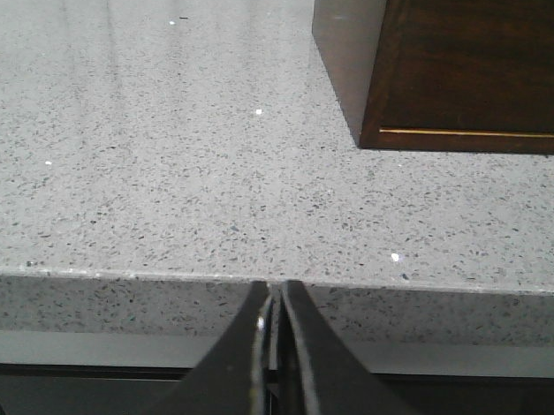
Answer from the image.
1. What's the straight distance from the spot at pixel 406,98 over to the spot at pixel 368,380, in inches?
The distance separating the spot at pixel 406,98 and the spot at pixel 368,380 is roughly 8.7 inches.
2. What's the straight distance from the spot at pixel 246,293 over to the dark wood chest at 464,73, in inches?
The distance separating the spot at pixel 246,293 and the dark wood chest at 464,73 is roughly 6.9 inches.
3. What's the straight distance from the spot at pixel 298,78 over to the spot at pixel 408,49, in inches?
The distance separating the spot at pixel 298,78 and the spot at pixel 408,49 is roughly 5.8 inches.
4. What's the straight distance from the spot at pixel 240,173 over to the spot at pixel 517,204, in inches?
The distance separating the spot at pixel 240,173 and the spot at pixel 517,204 is roughly 6.0 inches.
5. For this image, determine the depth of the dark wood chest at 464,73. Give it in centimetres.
The dark wood chest at 464,73 lies at roughly 24.9 centimetres from the camera.
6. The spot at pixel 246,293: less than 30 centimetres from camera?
Yes
